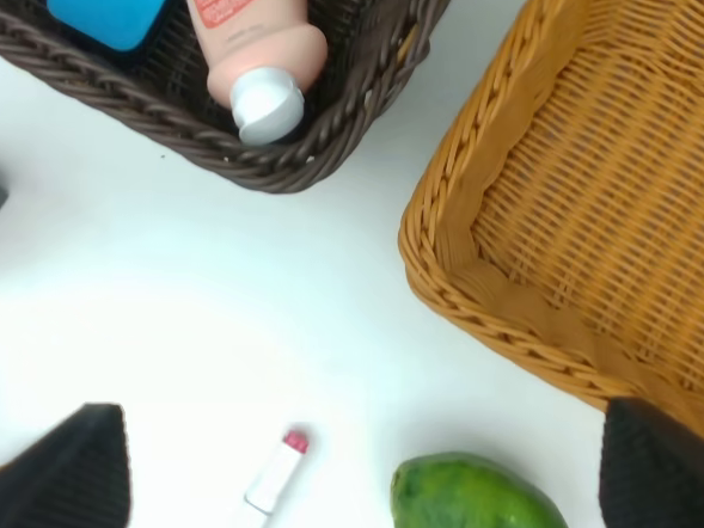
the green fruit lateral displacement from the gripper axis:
Right: 5.1 cm
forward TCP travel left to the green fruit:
13.7 cm
